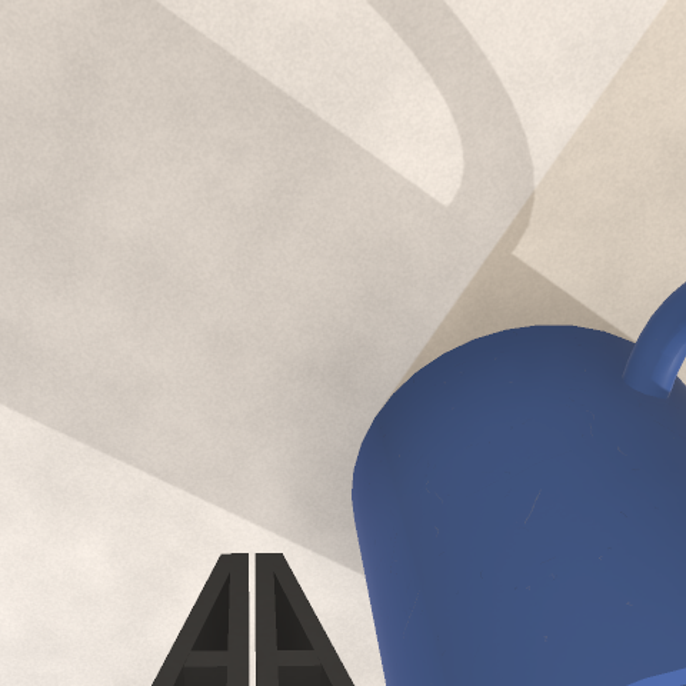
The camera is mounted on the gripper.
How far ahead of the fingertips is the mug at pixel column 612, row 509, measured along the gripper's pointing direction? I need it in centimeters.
4.3 centimeters
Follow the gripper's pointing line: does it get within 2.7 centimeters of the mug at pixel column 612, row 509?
no
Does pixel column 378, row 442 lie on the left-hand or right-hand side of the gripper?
right
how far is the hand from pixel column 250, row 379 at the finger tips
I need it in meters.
0.117 meters
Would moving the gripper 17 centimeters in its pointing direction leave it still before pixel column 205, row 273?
no
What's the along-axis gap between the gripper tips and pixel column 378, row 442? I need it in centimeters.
10.3 centimeters
